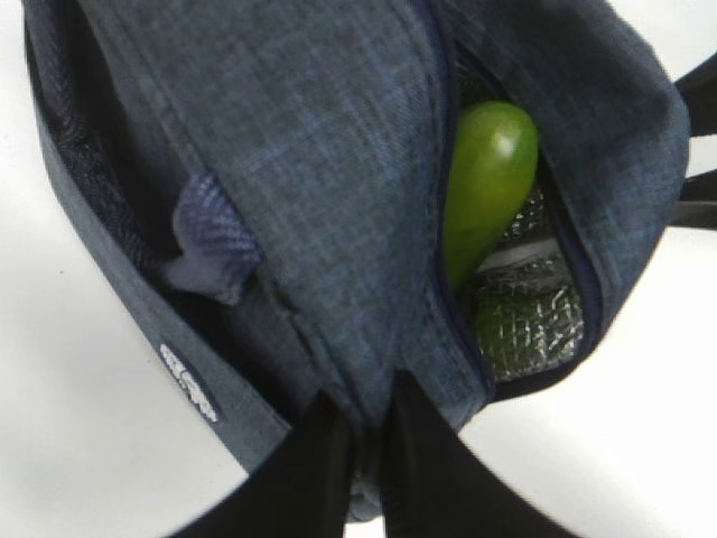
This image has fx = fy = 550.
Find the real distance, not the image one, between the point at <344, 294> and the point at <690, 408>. 0.245 meters
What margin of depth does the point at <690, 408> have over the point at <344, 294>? 0.170 meters
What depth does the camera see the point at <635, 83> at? 0.140 meters
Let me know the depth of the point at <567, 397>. 0.264 meters
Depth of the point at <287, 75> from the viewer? 0.099 meters
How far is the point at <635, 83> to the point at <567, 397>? 0.169 meters
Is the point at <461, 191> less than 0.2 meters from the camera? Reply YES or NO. YES
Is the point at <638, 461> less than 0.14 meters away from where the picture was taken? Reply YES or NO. NO
